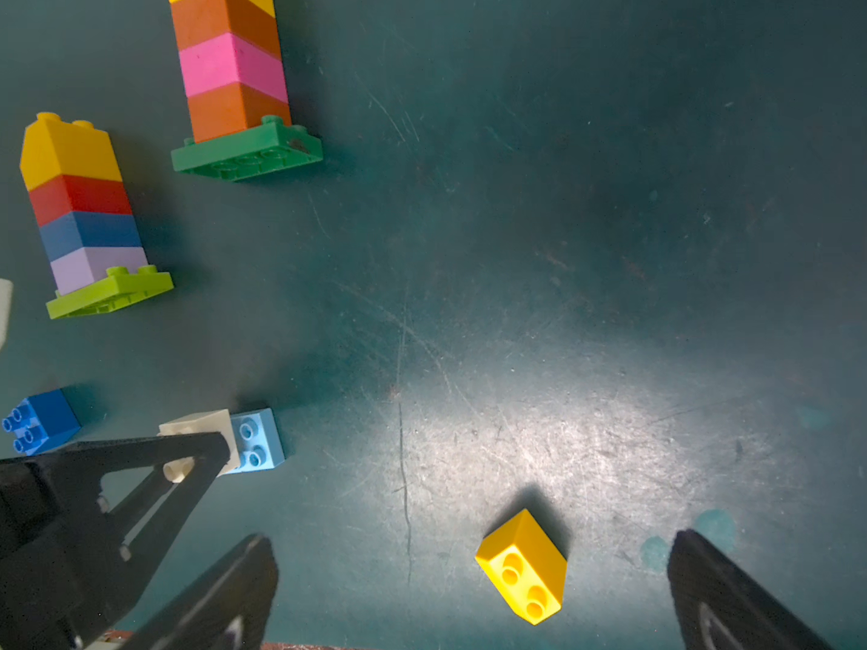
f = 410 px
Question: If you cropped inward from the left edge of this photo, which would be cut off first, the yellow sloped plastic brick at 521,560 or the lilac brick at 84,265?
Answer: The lilac brick

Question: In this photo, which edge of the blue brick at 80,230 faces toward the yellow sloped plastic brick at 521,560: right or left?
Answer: Right

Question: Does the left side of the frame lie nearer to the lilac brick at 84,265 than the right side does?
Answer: Yes

